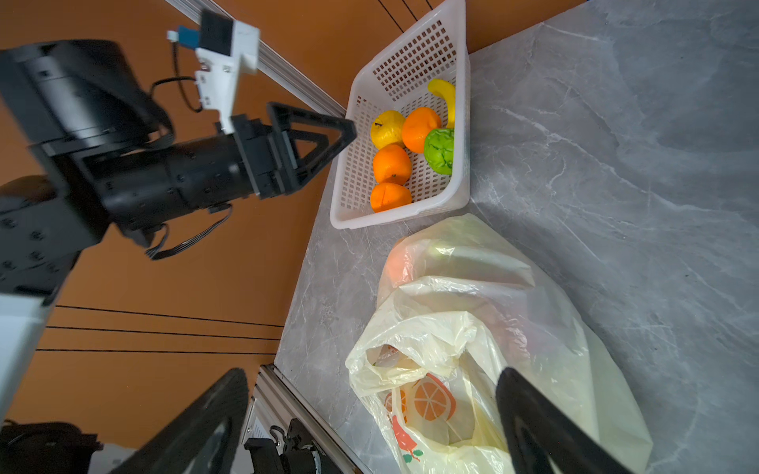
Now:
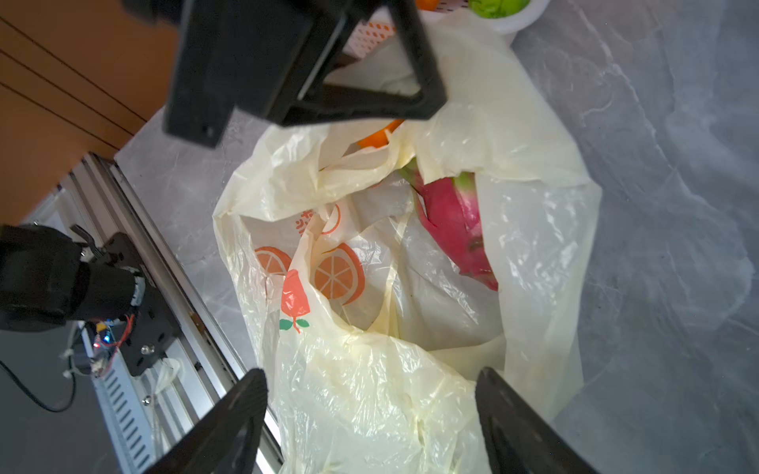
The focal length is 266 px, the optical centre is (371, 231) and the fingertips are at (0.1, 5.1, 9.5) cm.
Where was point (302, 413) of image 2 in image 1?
out of view
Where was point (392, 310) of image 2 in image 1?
[480, 417]
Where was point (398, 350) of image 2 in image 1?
[484, 455]
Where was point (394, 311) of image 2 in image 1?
[482, 416]
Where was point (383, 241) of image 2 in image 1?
[452, 358]
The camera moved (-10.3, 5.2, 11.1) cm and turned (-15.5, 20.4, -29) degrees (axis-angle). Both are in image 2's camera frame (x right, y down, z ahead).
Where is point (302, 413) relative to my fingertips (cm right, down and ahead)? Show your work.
Match in image 1: out of view, so can't triangulate
Estimated depth ≈ 21.3 cm
Right of the camera ≈ -5.5 cm
Down from the camera ≈ 13.6 cm
Offset = (right, down, depth) - fingertips = (-5.5, 13.6, 21.3) - (0.1, 5.1, 9.5) = (-5.6, 8.5, 11.8) cm
Between the fingers? no
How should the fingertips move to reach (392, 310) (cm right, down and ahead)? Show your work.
Match in image 1: (480, 417)
Lens distortion: small, but non-square pixels can throw off triangulation
Estimated depth ≈ 26.0 cm
Right of the camera ≈ 2.1 cm
Down from the camera ≈ 7.2 cm
Offset = (right, down, depth) - fingertips = (2.1, 7.2, 26.0) - (0.1, 5.1, 9.5) = (2.0, 2.1, 16.5) cm
Between the fingers? no
